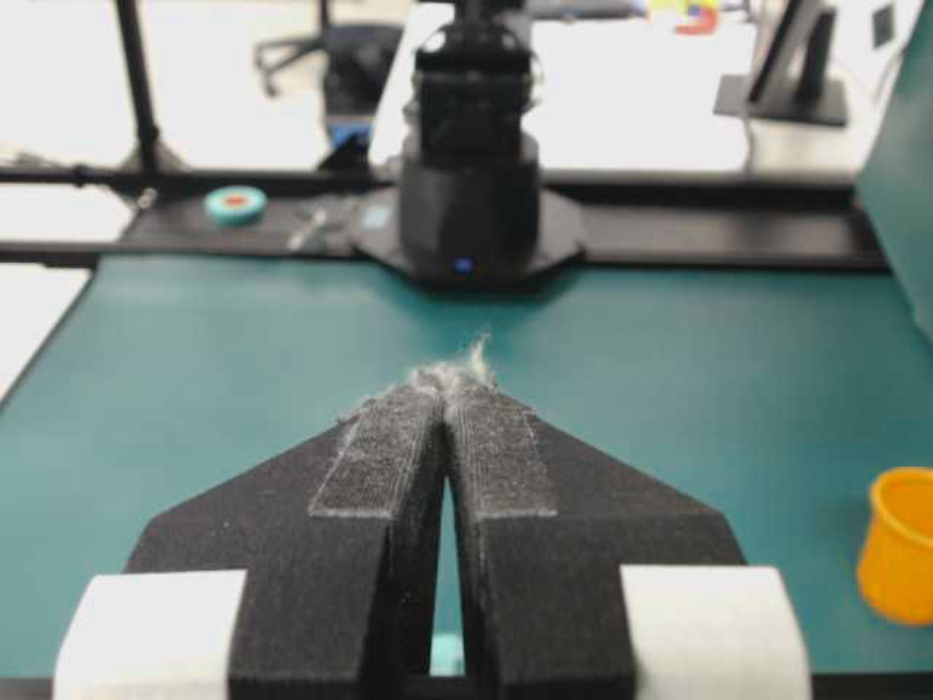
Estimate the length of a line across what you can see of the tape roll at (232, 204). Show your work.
Real size ≈ 5.5 cm
Opposite edges: (204, 206), (266, 206)
Apparent size = 266 - 204 = 62 px
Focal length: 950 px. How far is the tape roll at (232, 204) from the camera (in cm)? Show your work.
Distance = focal length * real size / apparent size = 950 * 5.5 / 62 = 84.3 cm
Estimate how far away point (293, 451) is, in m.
0.111
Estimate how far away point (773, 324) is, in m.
0.746
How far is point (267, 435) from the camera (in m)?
0.606
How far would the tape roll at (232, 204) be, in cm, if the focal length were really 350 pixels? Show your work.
Distance = focal length * real size / apparent size = 350 * 5.5 / 62 = 31.0 cm
